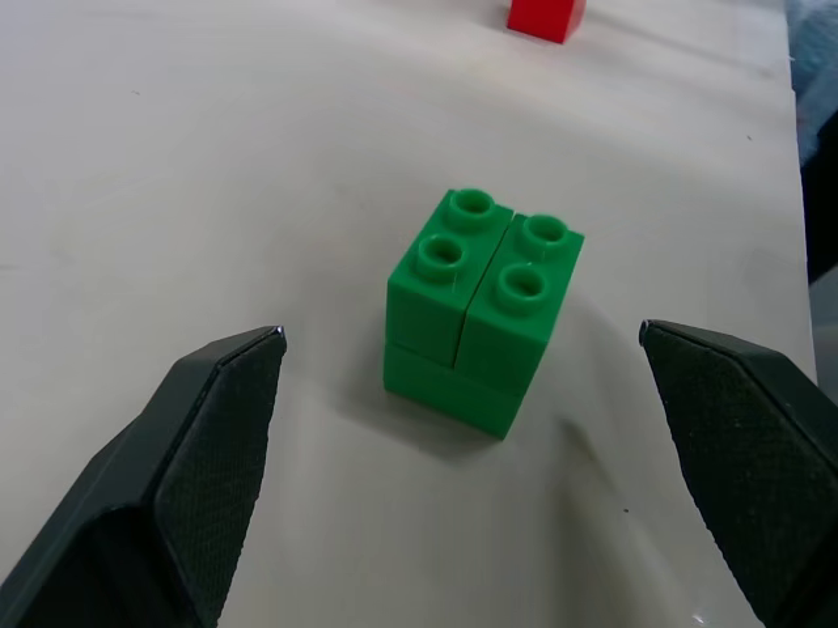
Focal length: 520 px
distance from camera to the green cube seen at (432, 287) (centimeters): 10
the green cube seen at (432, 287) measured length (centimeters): 4
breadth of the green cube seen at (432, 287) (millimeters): 15
